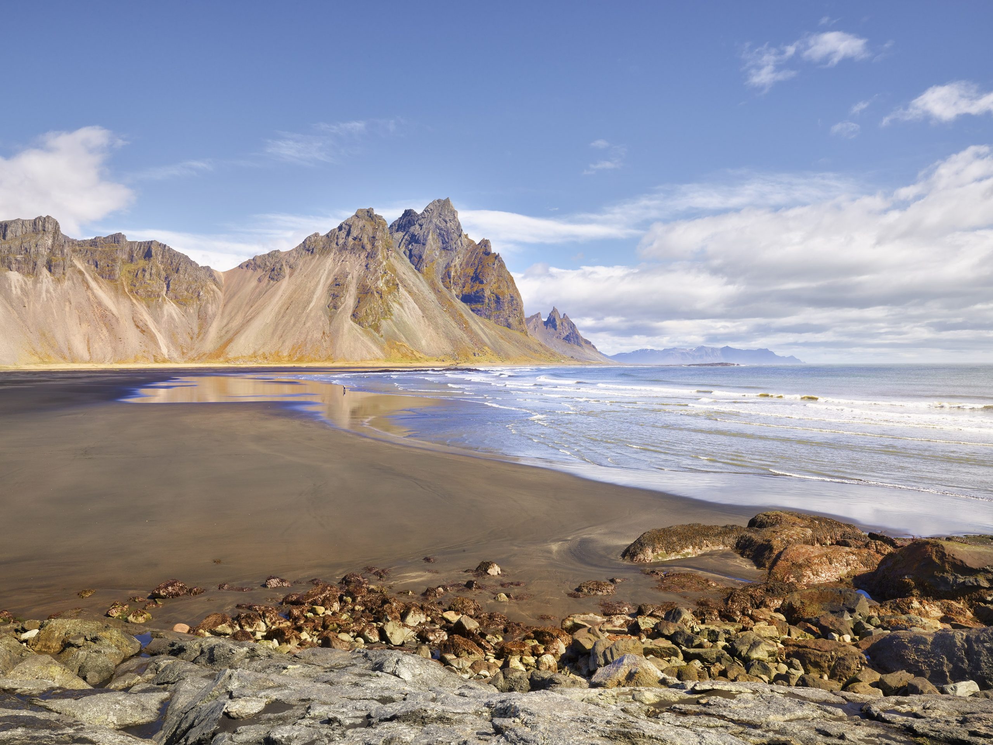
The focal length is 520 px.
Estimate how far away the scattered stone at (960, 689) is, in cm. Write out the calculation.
Edges: (941, 691), (978, 687)
Actual size ≈ 32.7 cm
Size in the image = √((978 - 941)² + (691 - 687)²) = 37 px
Depth = focal length · actual size / size in the image = 520 · 32.7 / 37 = 459.6 cm
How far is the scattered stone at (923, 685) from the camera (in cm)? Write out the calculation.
Edges: (906, 691), (938, 690)
Actual size ≈ 27.9 cm
Size in the image = √((938 - 906)² + (691 - 690)²) = 32 px
Depth = focal length · actual size / size in the image = 520 · 27.9 / 32 = 453.4 cm
